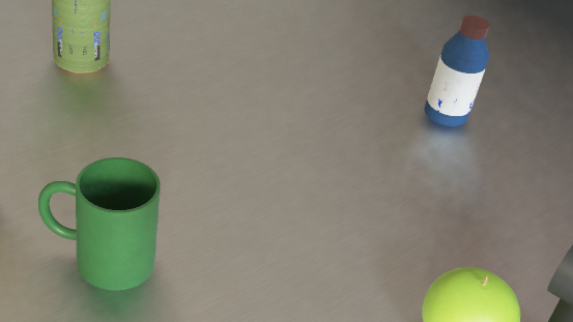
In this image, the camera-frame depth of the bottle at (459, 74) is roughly 39.0 inches.
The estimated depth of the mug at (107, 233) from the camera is 28.3 inches.
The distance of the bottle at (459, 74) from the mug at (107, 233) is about 18.3 inches.
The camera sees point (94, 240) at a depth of 28.7 inches.
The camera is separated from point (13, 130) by 35.9 inches.
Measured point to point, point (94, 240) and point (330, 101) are 15.8 inches apart.
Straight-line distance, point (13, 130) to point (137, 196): 8.4 inches.
